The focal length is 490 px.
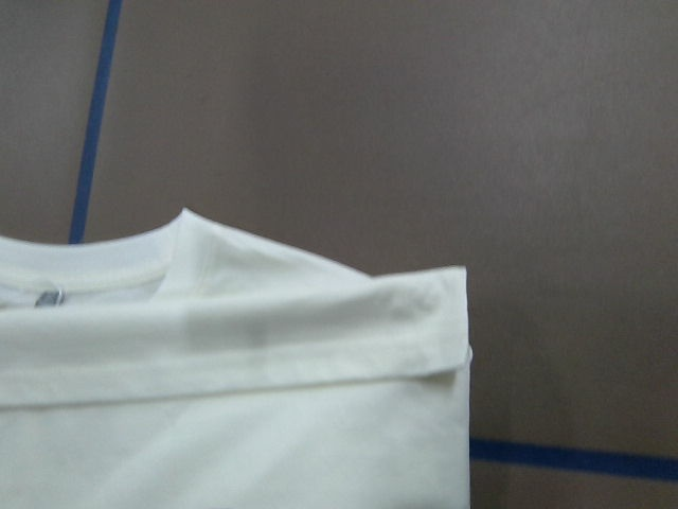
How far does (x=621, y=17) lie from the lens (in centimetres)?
25.4

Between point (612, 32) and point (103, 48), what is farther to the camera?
point (103, 48)

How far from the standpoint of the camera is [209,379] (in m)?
0.252

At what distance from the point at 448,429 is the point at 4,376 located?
247mm

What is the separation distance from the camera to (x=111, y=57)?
32.0 centimetres

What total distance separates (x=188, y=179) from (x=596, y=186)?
22.2 centimetres

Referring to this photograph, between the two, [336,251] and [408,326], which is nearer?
[408,326]

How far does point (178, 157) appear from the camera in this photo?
0.294 meters

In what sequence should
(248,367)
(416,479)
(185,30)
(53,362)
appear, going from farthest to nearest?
(185,30) > (53,362) > (248,367) > (416,479)

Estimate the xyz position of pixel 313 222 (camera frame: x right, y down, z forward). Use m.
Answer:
(-0.015, -0.017, 0.268)

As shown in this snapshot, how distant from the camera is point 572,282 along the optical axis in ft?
0.766

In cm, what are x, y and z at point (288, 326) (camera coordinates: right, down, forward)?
(-2.6, 3.7, 24.7)

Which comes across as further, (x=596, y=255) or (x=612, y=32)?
(x=612, y=32)

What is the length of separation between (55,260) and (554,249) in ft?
0.919

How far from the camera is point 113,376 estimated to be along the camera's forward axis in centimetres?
26.3

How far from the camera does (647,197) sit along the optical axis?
0.234 m

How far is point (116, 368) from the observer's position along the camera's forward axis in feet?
0.866

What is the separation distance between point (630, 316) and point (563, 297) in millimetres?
30

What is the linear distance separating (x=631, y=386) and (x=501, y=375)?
56 mm

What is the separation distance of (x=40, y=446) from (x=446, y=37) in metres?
0.318

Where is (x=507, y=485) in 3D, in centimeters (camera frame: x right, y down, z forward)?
(7.6, 10.5, 22.2)

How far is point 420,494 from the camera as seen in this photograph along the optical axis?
221 mm

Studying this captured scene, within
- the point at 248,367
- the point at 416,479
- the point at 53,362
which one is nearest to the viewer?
the point at 416,479
